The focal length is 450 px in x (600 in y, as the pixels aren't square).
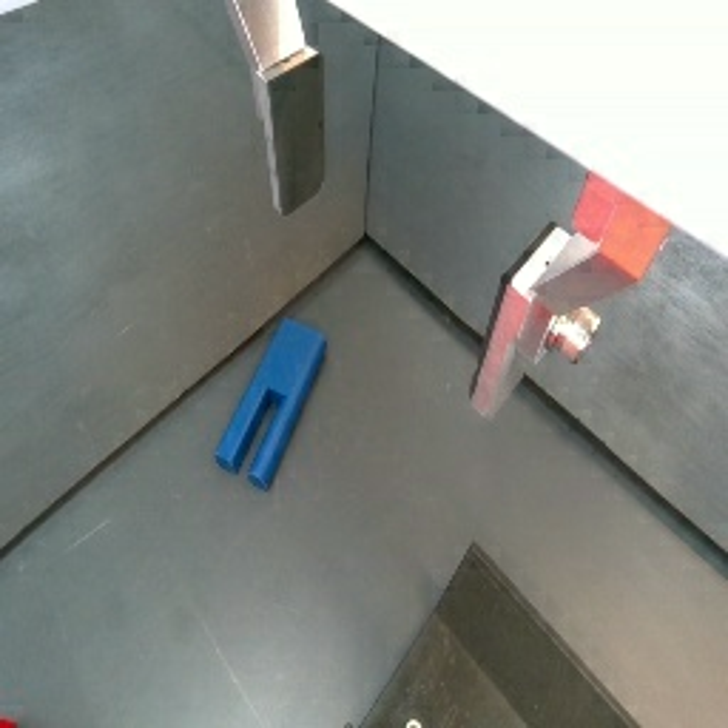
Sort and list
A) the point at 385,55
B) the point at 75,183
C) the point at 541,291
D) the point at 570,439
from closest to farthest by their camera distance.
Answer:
the point at 541,291 → the point at 75,183 → the point at 570,439 → the point at 385,55

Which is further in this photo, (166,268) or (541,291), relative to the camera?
(166,268)

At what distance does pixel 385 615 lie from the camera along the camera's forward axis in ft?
0.877

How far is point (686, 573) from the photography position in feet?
0.915

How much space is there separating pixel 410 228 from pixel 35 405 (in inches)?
11.57

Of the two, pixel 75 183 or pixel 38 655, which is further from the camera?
pixel 75 183

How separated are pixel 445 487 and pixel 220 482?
6.08 inches

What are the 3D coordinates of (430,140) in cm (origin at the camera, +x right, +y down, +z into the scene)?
(6.4, -14.4, 37.8)

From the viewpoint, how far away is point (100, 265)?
0.299 m

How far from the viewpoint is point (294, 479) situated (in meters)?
0.308

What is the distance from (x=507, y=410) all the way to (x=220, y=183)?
0.253m

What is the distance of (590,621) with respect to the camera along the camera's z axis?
265mm

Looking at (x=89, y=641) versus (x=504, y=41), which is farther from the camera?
(x=89, y=641)

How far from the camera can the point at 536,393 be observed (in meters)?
0.340

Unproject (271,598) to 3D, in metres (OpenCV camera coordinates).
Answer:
(-0.051, 0.106, 0.271)

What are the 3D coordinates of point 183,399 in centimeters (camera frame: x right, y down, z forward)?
(-13.0, 1.9, 33.7)

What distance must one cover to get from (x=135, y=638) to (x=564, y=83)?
0.295 meters

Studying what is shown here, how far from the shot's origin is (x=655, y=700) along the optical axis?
24.6cm

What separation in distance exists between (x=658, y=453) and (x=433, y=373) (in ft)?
0.511

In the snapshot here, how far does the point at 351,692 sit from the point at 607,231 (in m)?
0.231

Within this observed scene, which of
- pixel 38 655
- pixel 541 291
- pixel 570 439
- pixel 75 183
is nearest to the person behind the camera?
pixel 541 291

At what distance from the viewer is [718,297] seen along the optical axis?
0.916 ft

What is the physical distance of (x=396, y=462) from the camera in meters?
0.314
